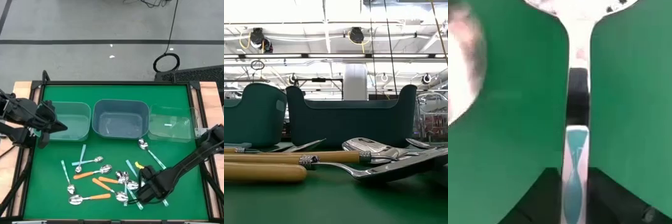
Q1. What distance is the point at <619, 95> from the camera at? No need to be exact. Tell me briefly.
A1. Roughly 0.13 meters from the viewpoint.

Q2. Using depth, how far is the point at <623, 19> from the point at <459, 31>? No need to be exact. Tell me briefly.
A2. Close to 0.06 meters.

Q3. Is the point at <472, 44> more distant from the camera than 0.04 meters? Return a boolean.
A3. True

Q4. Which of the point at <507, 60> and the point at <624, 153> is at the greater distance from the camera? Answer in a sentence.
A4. My answer is the point at <624, 153>.

